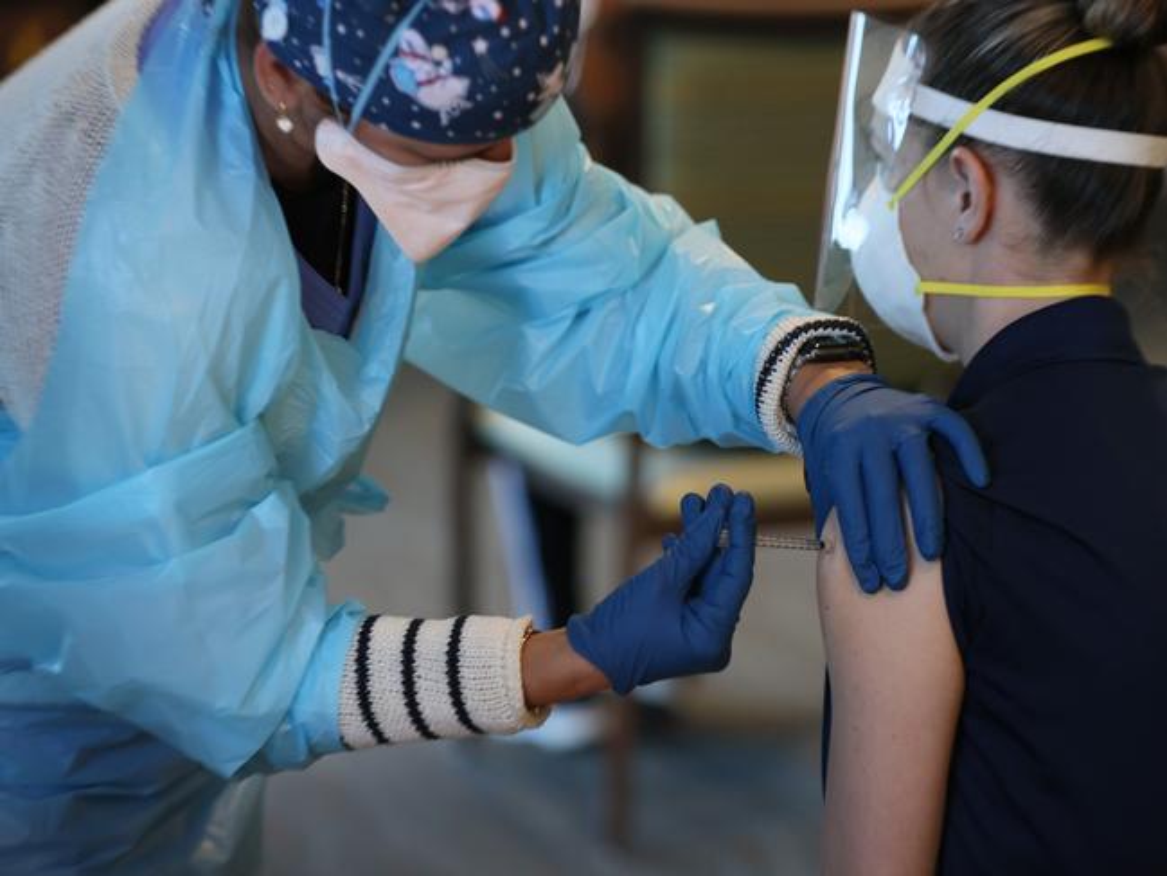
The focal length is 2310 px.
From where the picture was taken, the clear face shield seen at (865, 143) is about 6.3 feet away.
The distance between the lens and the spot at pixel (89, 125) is 5.7 feet.
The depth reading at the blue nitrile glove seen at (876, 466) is 5.5 feet.
